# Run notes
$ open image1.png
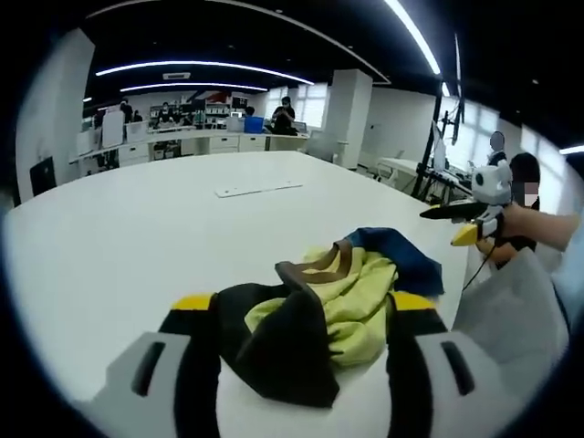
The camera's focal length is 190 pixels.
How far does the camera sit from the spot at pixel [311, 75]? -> About 458.2 cm from the camera.
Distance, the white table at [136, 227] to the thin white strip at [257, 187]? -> They're about 37.5 cm apart.
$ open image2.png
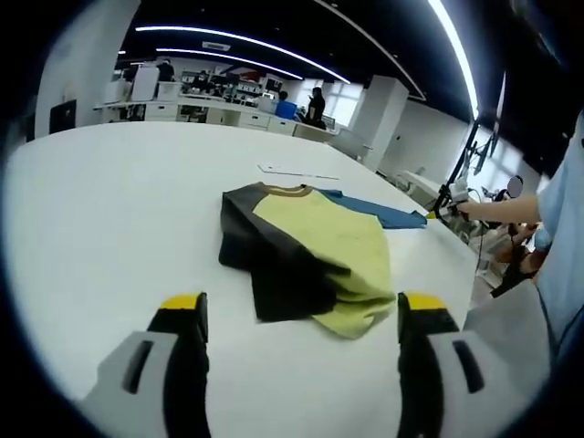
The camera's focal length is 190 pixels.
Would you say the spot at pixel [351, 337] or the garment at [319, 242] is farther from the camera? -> The garment at [319, 242], I'd say.
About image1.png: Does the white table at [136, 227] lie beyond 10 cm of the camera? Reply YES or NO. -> YES
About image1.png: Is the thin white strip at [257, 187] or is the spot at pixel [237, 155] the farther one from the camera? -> the spot at pixel [237, 155]
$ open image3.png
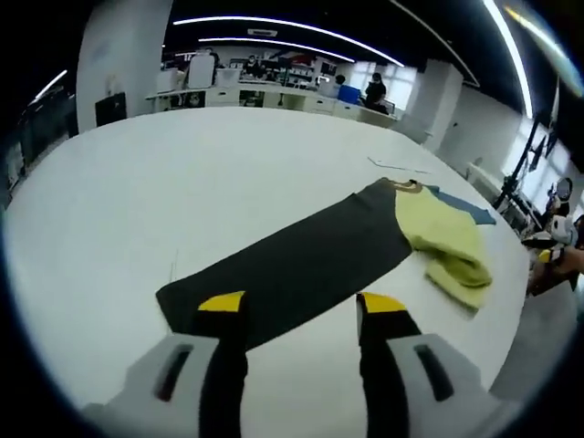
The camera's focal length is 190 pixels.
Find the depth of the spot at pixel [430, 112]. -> I'd say 304.3 cm.
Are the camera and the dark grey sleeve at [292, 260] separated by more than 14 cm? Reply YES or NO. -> YES
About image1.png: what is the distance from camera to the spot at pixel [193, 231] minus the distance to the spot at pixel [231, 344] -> 18.5 cm behind.
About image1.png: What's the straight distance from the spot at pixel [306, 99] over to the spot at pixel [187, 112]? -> Roughly 382.3 cm in a straight line.
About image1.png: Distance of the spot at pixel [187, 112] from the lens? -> 461.9 cm or so.
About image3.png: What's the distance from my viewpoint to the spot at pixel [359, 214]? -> It's 29.7 cm away.
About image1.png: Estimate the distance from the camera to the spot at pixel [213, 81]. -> The depth is 470.4 cm.
